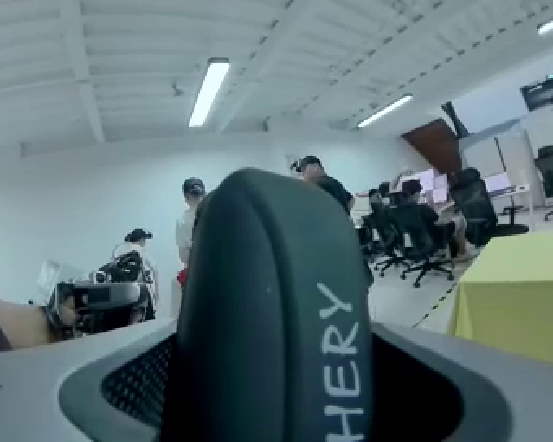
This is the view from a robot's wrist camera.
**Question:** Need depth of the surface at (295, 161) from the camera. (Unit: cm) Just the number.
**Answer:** 420.3

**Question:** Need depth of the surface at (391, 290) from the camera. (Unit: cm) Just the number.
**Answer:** 271.9

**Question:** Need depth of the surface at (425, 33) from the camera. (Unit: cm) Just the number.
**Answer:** 207.1

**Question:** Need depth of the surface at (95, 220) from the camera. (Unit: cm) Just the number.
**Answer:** 276.4

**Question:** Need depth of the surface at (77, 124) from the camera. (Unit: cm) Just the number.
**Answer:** 249.5

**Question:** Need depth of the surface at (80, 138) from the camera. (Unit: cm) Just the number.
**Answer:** 267.1

